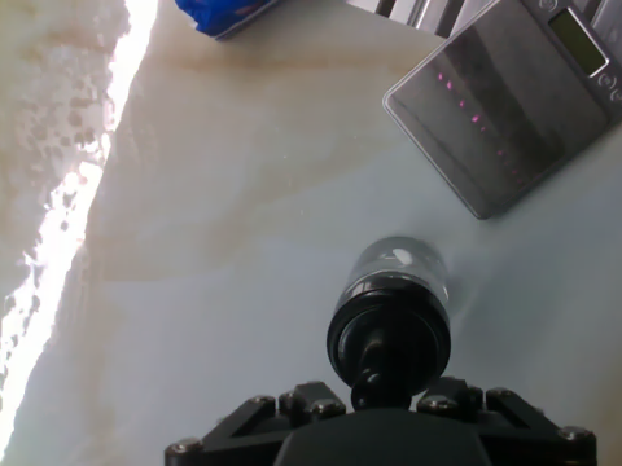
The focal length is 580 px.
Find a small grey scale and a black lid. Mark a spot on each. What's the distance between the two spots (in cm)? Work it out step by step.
Small grey scale: pixel (521, 91), depth ~ 36.4 cm
Black lid: pixel (389, 334), depth ~ 23.2 cm
Offset across the image ~ 15.1 cm
Depth offset = 36.4 - 23.2 = 13.2 cm
Distance = sqrt(offset across the image**2 + depth offset**2) = sqrt(15.1**2 + 13.2**2) = 20.1 cm
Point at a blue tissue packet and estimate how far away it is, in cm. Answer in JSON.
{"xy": [227, 21], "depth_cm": 35.3}
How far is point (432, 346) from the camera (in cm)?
23.4
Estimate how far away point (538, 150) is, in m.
0.370
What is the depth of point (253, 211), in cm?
40.7
